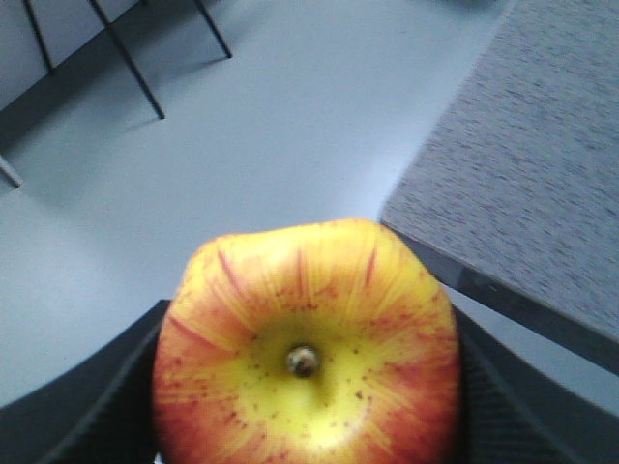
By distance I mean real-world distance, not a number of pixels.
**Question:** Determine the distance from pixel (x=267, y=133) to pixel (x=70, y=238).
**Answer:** 64.2 centimeters

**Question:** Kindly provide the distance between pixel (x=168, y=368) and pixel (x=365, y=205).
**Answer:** 125.9 centimeters

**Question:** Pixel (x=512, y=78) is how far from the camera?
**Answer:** 38.6 centimeters

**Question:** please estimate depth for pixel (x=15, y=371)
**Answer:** 113.9 centimeters

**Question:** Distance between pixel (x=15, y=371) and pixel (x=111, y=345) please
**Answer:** 128.0 centimeters

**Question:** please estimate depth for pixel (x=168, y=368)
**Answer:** 9.0 centimeters

